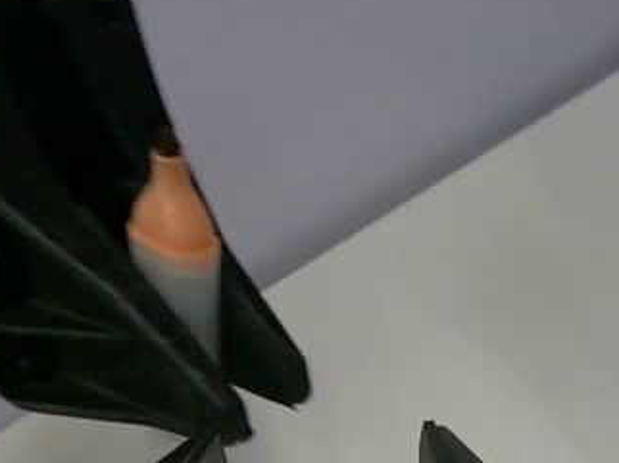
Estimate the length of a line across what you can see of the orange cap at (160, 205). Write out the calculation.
True span: about 1.7 cm
Edge pixels: (129, 219), (196, 190)
Span in the image = sqrt((196 - 129)^2 + (219 - 190)^2) = 73 px
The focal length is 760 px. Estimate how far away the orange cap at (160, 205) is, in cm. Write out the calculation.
Depth = focal length * true span / span in the image = 760 * 1.7 / 73 = 17.7 cm
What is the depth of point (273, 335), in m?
0.184
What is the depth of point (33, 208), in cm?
17.2
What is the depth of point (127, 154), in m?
0.194
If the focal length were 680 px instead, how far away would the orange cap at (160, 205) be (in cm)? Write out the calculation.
Depth = focal length * true span / span in the image = 680 * 1.7 / 73 = 15.8 cm
